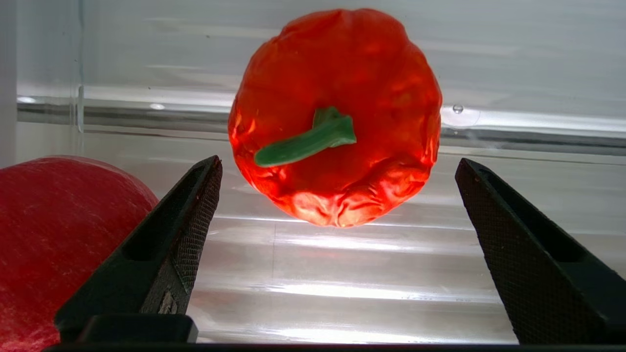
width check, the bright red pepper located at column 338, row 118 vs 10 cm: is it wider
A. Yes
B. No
B
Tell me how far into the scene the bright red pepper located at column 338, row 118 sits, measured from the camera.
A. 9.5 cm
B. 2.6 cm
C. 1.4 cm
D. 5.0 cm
A
